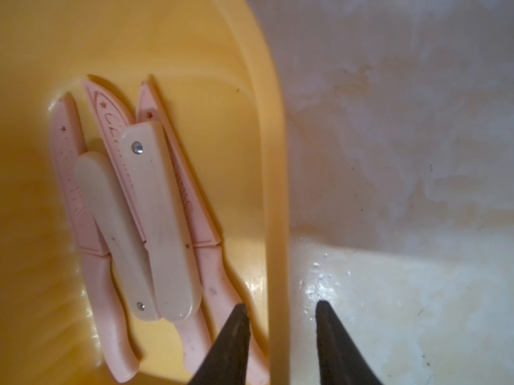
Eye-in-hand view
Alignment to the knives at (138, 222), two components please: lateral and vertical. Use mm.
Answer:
Adjust 86 millimetres to the left and 13 millimetres up.
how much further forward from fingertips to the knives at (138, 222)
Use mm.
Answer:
51 millimetres or so.
